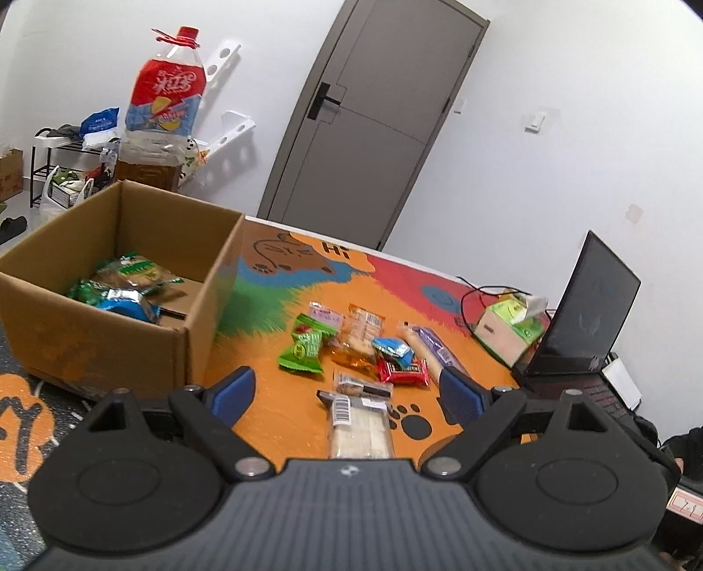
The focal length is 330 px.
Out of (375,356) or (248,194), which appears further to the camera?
(248,194)

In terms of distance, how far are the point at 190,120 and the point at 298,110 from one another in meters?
1.49

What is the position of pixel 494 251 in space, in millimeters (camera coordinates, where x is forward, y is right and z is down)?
(1248, 604, -176)

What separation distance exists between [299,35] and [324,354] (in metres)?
1.83

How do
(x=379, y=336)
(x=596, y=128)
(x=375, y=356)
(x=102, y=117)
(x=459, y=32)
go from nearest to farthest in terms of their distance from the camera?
(x=375, y=356)
(x=379, y=336)
(x=596, y=128)
(x=102, y=117)
(x=459, y=32)

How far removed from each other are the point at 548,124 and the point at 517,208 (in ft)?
1.31

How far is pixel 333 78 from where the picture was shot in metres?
1.56

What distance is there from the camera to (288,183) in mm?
1870

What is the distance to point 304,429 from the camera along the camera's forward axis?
0.826ft

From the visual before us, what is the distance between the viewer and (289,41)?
4.545ft

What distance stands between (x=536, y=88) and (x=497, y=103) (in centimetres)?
27.8

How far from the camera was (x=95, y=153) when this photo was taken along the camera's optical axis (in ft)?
4.35

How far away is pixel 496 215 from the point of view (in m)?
1.27

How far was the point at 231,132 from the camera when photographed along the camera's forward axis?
152.1 centimetres

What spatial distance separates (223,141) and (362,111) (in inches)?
31.87

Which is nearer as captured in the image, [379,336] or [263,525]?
[263,525]

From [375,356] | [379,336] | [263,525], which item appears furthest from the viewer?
[379,336]

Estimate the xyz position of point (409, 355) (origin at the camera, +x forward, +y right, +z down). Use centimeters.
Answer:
(34.1, 6.5, 6.5)

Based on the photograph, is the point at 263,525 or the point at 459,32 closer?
the point at 263,525

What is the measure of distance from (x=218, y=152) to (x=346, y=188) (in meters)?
0.81

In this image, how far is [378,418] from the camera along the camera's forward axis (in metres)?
0.26

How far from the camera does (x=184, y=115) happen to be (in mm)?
359

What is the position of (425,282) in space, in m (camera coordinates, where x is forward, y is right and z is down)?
(0.639, 0.153, -0.023)
